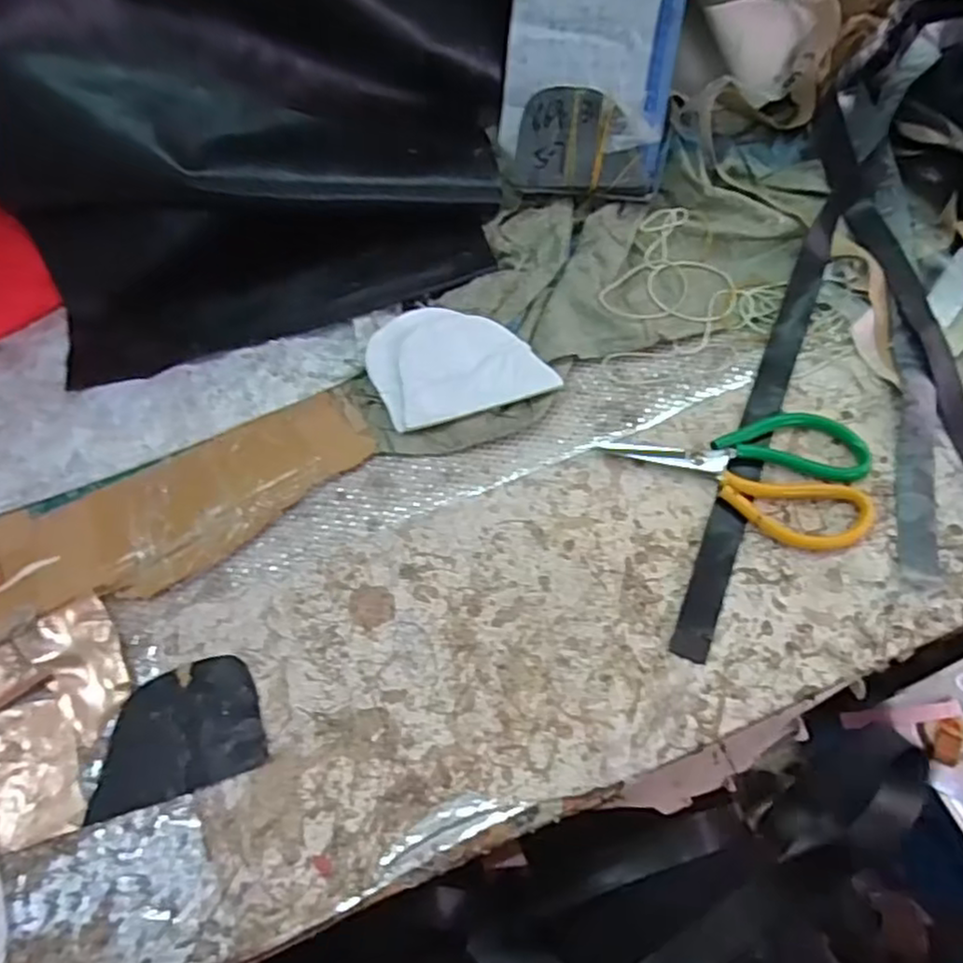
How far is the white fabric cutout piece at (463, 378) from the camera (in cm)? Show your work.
Endpoints: (390, 419), (556, 371)
True size ≈ 13.9 cm
Apparent size = √((556 - 390)² + (419 - 371)²) = 173 px
Focal length ≈ 690 px
Depth = focal length · true size / apparent size = 690 · 13.9 / 173 = 55.4 cm
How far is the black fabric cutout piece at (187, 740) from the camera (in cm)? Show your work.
Endpoints: (85, 815), (268, 753)
True size ≈ 12.5 cm
Apparent size = √((268 - 85)² + (815 - 753)²) = 193 px
Depth = focal length · true size / apparent size = 690 · 12.5 / 193 = 44.7 cm
